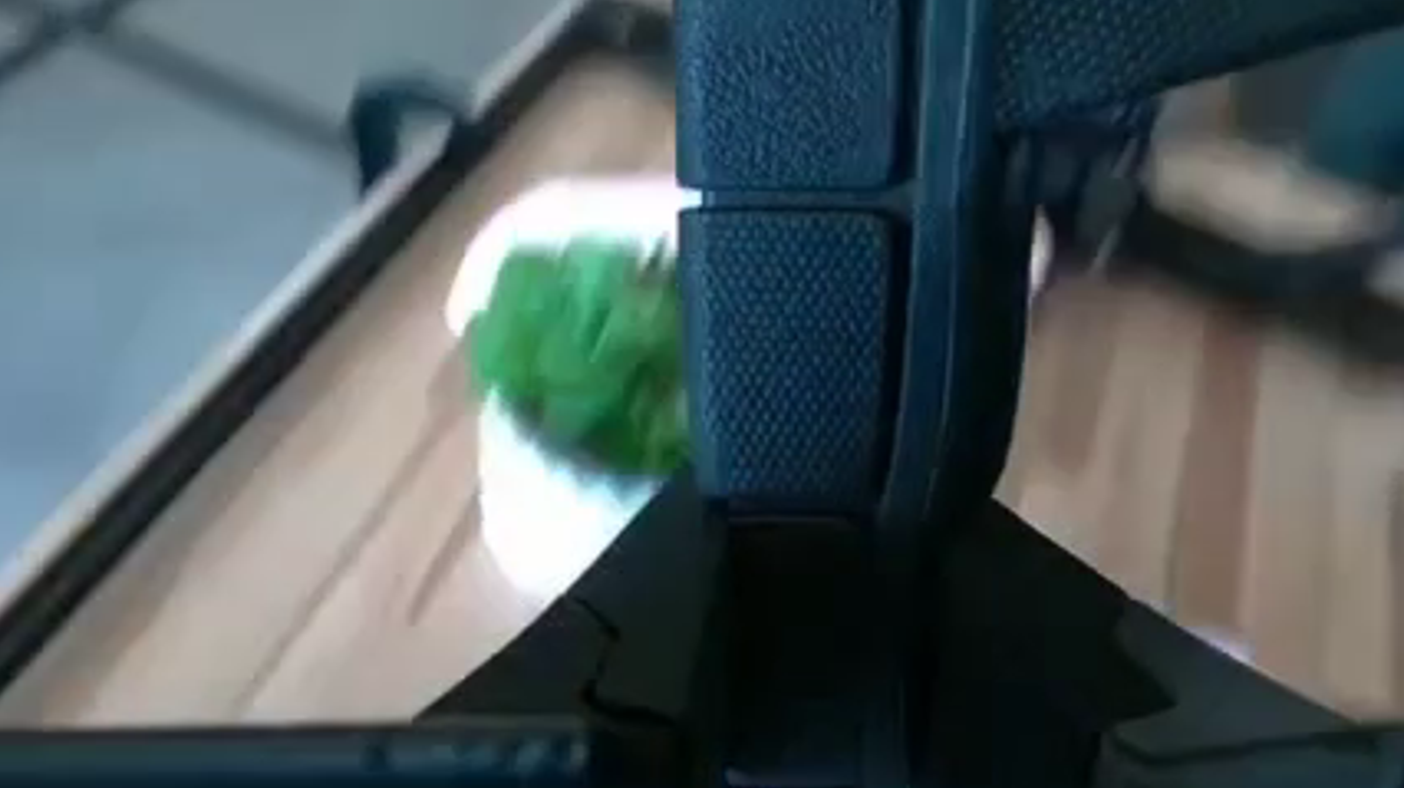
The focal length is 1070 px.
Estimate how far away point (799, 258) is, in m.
0.082
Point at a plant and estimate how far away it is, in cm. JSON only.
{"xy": [578, 328], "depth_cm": 46.0}
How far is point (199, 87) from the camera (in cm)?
193.0
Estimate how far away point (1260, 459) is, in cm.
67.5
